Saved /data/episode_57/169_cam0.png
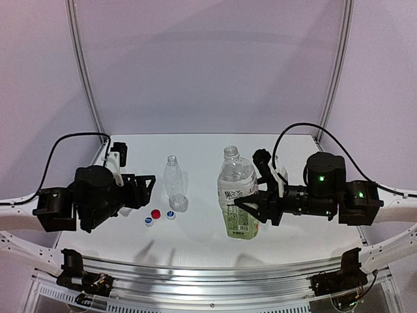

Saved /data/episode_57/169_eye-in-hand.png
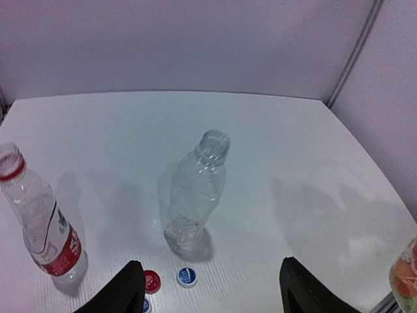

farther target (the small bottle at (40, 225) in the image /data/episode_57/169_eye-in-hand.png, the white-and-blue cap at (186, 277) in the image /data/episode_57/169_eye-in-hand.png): The white-and-blue cap
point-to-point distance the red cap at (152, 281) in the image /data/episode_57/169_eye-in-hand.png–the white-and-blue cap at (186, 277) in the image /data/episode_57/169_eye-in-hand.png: 50 millimeters
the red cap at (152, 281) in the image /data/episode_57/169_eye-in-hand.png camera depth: 277 millimeters
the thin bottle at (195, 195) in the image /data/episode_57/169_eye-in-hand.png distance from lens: 240 millimeters
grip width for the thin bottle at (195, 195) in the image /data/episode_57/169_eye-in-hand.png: 59 millimeters
